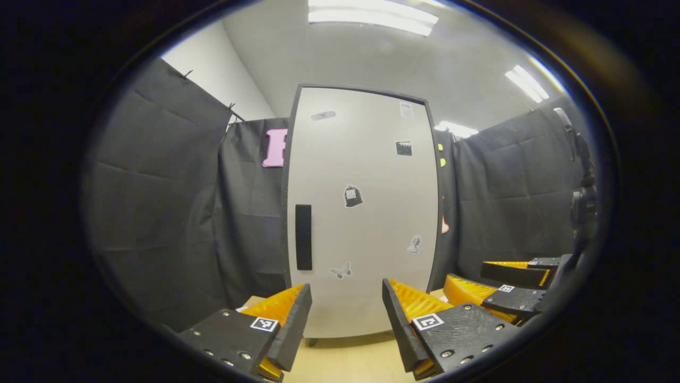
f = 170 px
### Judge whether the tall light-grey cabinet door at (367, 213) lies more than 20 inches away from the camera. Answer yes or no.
no

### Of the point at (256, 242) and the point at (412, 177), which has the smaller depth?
the point at (412, 177)

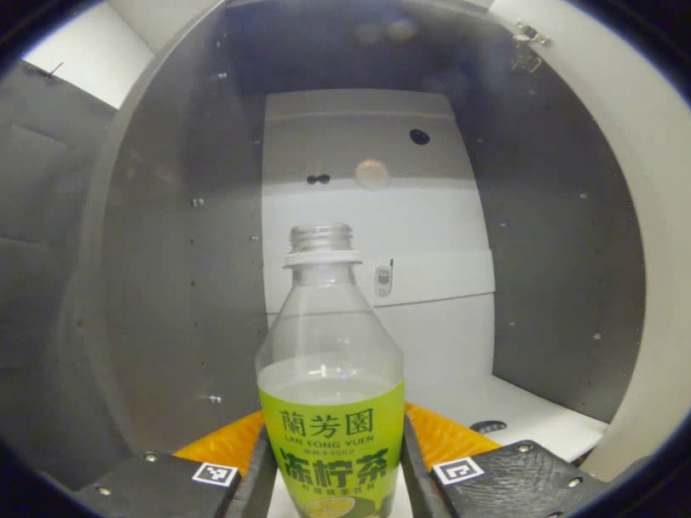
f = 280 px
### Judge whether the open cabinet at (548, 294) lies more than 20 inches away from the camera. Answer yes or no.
no

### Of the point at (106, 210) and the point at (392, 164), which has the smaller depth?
the point at (106, 210)

